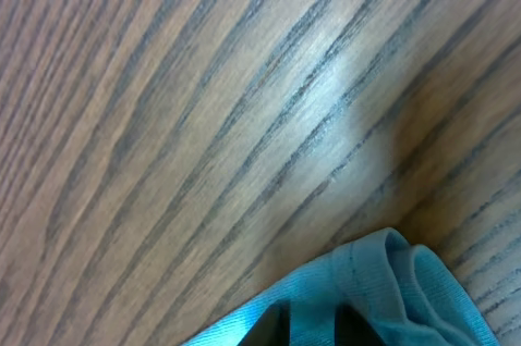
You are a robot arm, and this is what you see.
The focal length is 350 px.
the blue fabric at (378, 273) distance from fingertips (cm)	2.4
